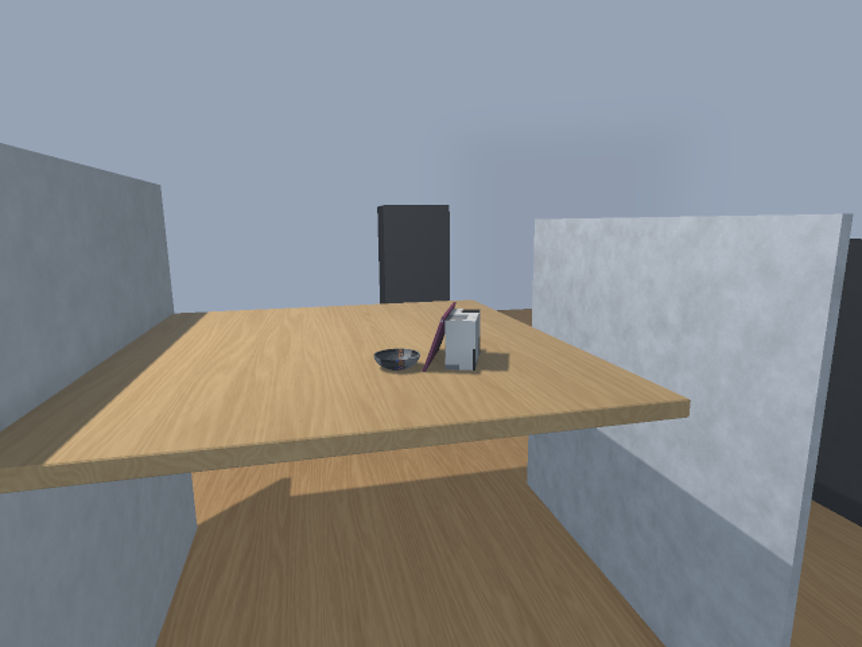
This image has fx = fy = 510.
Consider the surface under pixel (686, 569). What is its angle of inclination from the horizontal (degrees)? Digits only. 90
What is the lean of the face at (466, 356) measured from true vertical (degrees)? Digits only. 0
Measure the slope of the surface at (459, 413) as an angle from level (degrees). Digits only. 0
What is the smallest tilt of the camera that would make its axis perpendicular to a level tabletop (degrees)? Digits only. 79
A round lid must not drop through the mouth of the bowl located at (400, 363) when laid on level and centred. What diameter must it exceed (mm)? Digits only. 81
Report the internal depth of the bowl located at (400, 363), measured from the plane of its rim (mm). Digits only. 23
